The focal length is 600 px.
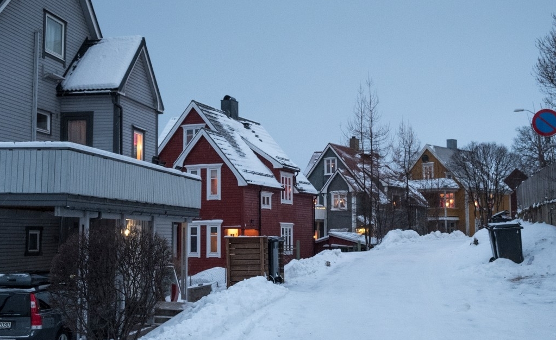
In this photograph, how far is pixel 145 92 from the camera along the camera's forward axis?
23301 millimetres

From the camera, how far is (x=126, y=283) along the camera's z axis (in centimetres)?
1160

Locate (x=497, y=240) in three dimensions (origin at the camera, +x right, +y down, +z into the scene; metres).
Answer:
(6.44, 2.07, 17.49)

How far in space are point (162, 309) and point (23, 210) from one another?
5029 mm

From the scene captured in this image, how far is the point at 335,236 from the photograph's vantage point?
168ft

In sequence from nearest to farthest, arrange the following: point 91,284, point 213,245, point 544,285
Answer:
1. point 91,284
2. point 544,285
3. point 213,245

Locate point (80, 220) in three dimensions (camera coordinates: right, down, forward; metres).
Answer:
(-4.45, 1.15, 13.68)

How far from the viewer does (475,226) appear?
65944 mm

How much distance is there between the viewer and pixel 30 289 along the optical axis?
11733 mm

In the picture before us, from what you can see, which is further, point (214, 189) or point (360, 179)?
point (360, 179)

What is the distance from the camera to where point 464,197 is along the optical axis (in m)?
66.0

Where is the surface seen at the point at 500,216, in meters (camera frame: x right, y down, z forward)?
(8.41, 1.77, 22.44)

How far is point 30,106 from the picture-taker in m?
19.0

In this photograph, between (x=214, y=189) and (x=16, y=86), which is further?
(x=214, y=189)

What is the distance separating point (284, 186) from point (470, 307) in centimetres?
2827

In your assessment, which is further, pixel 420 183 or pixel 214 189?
pixel 420 183

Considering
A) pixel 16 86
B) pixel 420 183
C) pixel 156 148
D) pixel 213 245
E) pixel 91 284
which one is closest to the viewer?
pixel 91 284

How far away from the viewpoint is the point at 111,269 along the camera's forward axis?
11.3 m

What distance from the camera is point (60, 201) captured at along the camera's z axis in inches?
506

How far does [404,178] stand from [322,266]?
3197 centimetres

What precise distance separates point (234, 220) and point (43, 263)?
55.9 feet

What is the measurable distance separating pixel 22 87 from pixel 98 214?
6.77 metres

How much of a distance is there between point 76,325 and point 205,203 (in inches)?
964
